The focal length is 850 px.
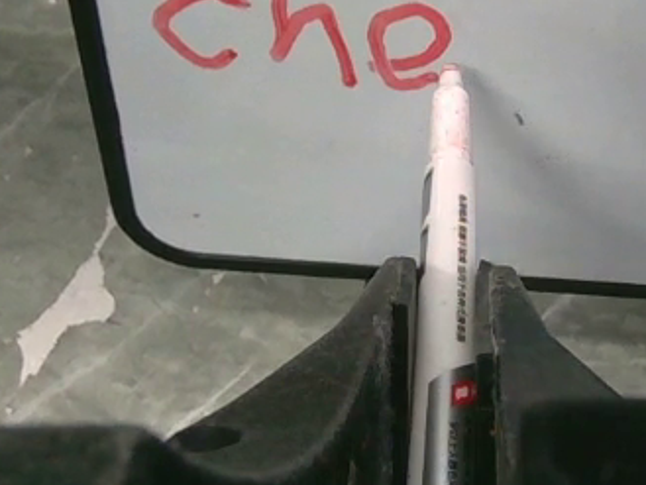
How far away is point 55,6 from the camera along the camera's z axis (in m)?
0.277

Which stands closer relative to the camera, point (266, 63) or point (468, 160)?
point (468, 160)

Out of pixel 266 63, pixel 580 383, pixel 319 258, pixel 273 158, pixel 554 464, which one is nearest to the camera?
pixel 554 464

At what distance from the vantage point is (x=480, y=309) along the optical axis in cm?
13.6

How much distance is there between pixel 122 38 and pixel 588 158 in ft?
0.367

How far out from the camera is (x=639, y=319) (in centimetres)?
26.0

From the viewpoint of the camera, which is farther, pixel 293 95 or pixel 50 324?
pixel 50 324

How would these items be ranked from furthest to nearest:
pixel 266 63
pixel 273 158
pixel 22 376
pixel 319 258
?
pixel 22 376, pixel 319 258, pixel 273 158, pixel 266 63

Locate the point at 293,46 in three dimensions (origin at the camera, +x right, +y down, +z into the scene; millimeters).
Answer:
(-6, -44, 192)

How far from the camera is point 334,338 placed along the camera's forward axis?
0.113 m

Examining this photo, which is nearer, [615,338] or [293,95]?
[293,95]

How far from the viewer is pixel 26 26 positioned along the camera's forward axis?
0.906 ft

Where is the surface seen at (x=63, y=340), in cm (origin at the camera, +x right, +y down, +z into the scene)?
(-7.3, 2.8, 26.6)

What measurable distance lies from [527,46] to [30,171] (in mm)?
159

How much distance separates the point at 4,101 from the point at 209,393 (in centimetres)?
10.7

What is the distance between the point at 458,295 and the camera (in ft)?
0.439

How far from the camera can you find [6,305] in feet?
0.880

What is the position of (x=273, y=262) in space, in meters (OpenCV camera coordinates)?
(-0.012, 0.005, 0.243)

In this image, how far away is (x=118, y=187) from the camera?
0.751 feet

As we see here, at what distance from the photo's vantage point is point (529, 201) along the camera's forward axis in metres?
0.217

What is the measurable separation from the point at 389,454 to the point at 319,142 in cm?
11.8

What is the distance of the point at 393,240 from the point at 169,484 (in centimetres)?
18.8

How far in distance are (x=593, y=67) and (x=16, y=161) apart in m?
0.174
